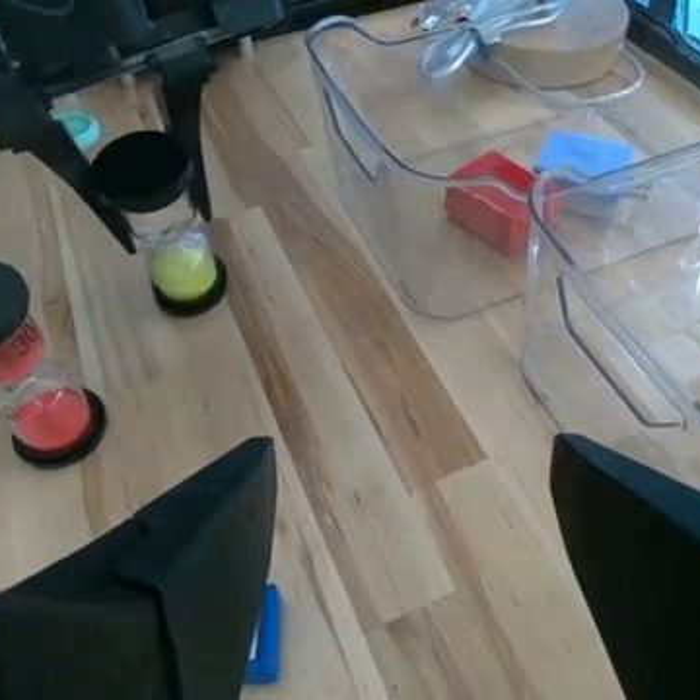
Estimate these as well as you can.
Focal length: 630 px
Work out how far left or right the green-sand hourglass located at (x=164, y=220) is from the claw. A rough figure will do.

Left by 11 cm.

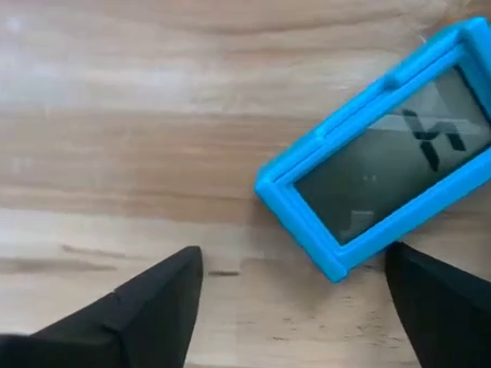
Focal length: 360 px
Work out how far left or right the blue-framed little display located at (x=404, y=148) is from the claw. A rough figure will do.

Right by 2 cm.

